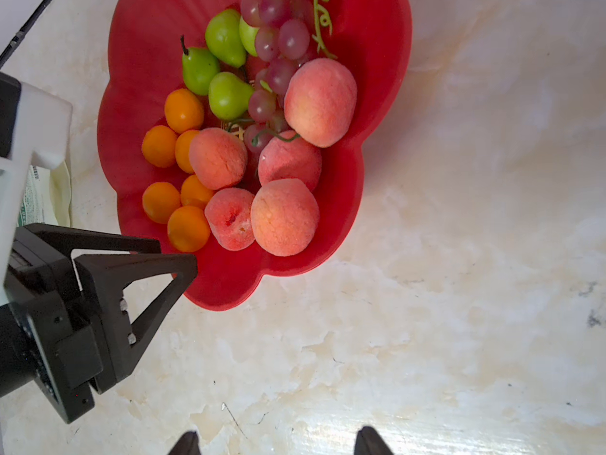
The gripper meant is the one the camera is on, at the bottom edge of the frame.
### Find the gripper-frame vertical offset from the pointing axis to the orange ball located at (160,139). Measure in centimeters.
5.1 up

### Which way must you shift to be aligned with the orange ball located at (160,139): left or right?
left

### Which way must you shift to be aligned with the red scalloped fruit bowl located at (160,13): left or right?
left

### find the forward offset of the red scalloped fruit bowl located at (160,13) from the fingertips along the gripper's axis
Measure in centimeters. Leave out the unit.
24.7

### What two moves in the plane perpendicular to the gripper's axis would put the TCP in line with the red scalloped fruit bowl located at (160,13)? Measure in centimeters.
8.8 left / 13.6 up

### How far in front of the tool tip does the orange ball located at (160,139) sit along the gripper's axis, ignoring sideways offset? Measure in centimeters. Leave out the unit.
21.8

